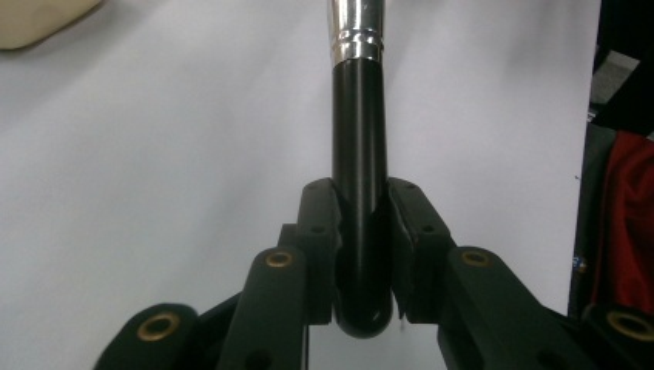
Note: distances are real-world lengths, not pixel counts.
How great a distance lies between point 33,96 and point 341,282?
18.1 cm

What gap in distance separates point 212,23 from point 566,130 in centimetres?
22.6

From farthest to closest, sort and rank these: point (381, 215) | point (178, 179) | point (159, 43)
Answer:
point (159, 43) > point (178, 179) > point (381, 215)

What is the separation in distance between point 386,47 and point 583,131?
0.132 metres

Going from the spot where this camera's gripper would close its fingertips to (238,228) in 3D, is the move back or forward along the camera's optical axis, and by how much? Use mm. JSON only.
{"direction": "forward", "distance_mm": 32}

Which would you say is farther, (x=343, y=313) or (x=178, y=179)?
(x=178, y=179)

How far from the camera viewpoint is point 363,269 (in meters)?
0.083

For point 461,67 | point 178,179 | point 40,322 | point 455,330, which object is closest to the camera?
point 455,330

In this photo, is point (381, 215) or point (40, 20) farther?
point (40, 20)

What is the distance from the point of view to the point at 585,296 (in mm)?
223

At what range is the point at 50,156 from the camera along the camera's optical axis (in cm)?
15.0

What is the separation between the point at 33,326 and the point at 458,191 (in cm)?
18.6

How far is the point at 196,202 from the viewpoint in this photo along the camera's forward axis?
0.149 metres

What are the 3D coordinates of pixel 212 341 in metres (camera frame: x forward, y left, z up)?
(0.063, 0.022, -0.030)

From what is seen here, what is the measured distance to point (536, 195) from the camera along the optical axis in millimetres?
176

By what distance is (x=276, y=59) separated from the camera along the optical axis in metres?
0.197

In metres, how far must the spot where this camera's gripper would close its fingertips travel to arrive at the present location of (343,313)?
0.038

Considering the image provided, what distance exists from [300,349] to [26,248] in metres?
0.141

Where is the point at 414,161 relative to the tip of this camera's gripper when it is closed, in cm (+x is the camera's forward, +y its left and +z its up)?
(6.2, -3.6, 2.0)

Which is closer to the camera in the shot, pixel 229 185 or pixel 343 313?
pixel 343 313

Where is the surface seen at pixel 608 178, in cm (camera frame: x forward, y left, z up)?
(27.0, -22.8, 0.6)

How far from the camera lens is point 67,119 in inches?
6.29

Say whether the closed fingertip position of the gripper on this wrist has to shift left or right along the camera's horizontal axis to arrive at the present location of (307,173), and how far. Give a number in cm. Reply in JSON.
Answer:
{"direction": "left", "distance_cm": 1.9}

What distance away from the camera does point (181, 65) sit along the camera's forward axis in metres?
0.185

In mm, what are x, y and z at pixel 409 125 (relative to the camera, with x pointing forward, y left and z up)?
(187, -46, 33)

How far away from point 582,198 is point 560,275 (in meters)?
0.151

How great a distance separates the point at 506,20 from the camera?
0.248m
